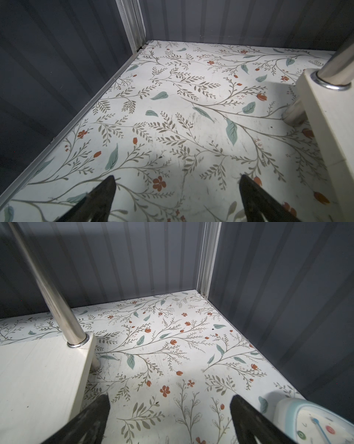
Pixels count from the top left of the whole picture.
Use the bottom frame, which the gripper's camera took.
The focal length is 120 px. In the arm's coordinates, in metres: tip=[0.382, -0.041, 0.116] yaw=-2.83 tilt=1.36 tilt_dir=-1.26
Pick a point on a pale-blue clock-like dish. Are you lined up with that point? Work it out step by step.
Pale-blue clock-like dish: pixel (315, 422)
Spot straight below the gripper: (169, 440)
Gap right in the picture ≈ 0.176 m
Gap up in the picture ≈ 0.007 m
Picture right, in the arm's axes = (cos(yaw), sin(yaw)) = (cos(-2.83), sin(-2.83)) = (-0.952, -0.307)
Picture up, in the arm's axes = (-sin(yaw), cos(yaw)) = (0.307, -0.952)
Move = gap right × picture right + gap up × picture up = 0.176 × (-0.952, -0.307) + 0.007 × (0.307, -0.952) = (-0.165, -0.061) m
New position = tip + move = (0.382, -0.041) + (-0.165, -0.061) = (0.217, -0.102) m
Length of the move = √((-0.165)² + (-0.061)²) = 0.176 m
Lined up (within 0.02 m)? 0.176 ≥ 0.02, so no
